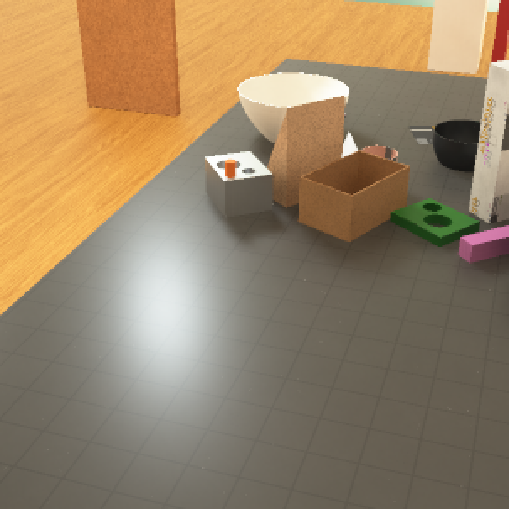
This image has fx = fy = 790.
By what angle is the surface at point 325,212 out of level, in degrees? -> 90°
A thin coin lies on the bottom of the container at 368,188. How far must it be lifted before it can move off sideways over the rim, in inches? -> 2.4 inches
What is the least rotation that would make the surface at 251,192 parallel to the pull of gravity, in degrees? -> 0°
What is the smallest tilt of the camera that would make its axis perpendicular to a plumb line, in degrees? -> 29°
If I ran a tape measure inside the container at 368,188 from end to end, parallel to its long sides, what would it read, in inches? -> 4.9 inches
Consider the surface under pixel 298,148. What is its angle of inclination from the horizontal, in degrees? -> 90°
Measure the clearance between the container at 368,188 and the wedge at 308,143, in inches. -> 0.7 inches
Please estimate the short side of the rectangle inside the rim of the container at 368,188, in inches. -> 3.2 inches
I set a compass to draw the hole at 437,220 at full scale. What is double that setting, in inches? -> 1.5 inches
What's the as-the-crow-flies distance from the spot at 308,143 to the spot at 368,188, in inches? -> 4.8 inches
